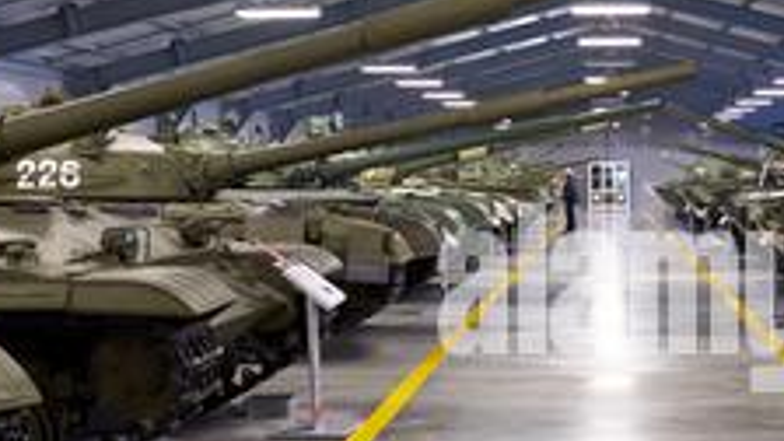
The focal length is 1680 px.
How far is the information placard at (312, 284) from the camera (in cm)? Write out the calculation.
Edges: (278, 263), (340, 306)
Actual span ≈ 44.0 cm
Span in the image = √((340 - 278)² + (306 - 263)²) = 75 px
Depth = focal length × actual span / span in the image = 1680 × 44.0 / 75 = 985.6 cm
